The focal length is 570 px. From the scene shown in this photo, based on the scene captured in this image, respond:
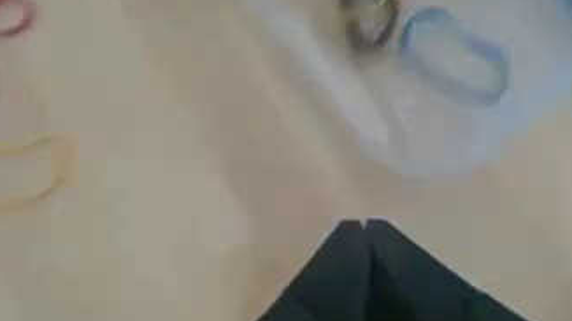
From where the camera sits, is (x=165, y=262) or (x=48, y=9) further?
(x=48, y=9)

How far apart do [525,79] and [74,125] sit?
27.2cm

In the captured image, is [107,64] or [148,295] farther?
[107,64]

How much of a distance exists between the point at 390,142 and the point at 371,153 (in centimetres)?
1.3

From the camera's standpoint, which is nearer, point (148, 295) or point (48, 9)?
point (148, 295)

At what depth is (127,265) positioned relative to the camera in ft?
1.075

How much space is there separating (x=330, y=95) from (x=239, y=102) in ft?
0.180

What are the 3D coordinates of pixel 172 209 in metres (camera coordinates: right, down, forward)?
(-0.065, 0.028, 0.333)

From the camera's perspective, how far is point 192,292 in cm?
32.5

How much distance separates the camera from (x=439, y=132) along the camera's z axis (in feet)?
1.113

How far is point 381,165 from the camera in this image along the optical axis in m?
0.336

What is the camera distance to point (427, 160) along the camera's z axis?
1.104 feet

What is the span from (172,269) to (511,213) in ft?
0.653

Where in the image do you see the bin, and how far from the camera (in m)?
(418, 9), 0.352 m

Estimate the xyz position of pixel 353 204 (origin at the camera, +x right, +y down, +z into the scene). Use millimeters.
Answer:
(40, 25, 333)

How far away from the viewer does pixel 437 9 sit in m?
0.352

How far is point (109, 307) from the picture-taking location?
324 mm

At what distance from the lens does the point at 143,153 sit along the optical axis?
1.110 feet
